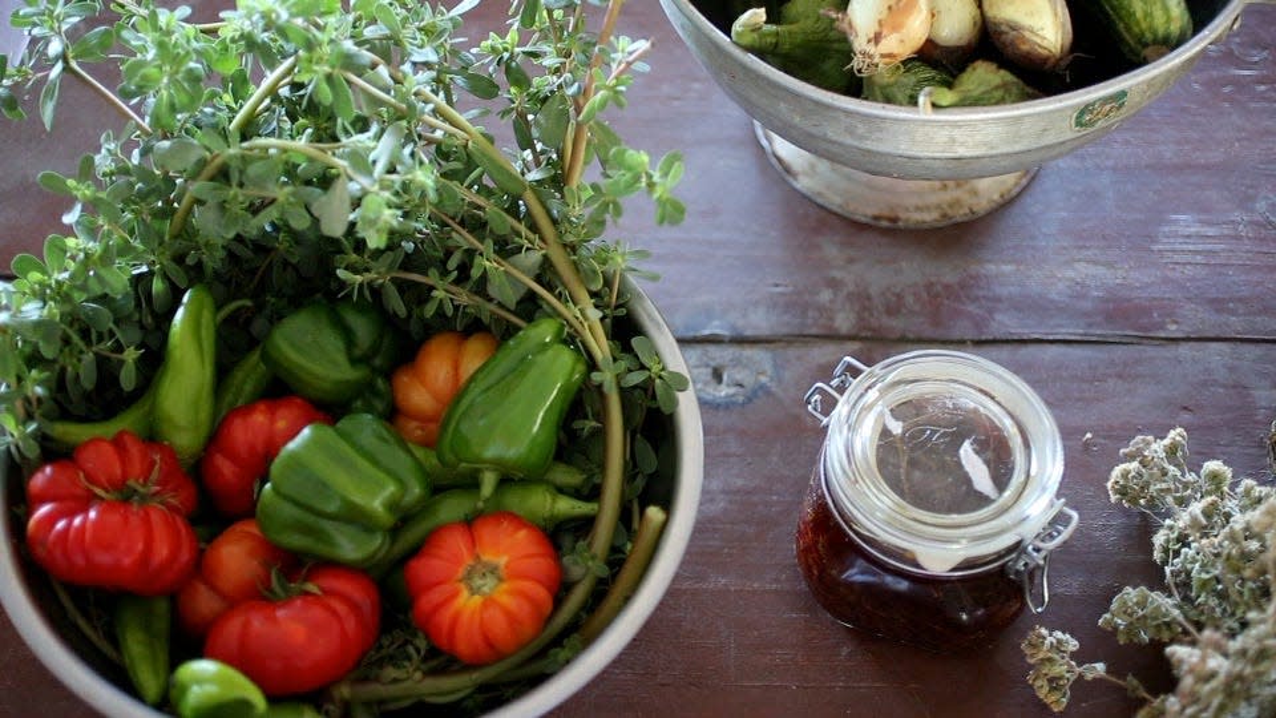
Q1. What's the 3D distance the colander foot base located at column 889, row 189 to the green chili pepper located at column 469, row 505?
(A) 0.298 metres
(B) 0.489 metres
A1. (A) 0.298 metres

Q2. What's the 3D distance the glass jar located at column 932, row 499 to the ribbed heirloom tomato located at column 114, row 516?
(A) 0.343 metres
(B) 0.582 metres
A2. (A) 0.343 metres

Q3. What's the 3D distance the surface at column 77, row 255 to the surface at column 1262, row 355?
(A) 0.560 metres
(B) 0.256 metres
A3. (A) 0.560 metres

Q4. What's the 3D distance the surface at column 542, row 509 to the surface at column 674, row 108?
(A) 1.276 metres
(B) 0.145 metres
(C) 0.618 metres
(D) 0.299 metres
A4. (D) 0.299 metres

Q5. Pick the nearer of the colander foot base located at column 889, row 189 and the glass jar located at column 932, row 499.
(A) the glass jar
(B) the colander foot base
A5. (A) the glass jar

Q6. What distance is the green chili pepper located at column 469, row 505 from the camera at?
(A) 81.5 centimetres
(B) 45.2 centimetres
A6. (A) 81.5 centimetres

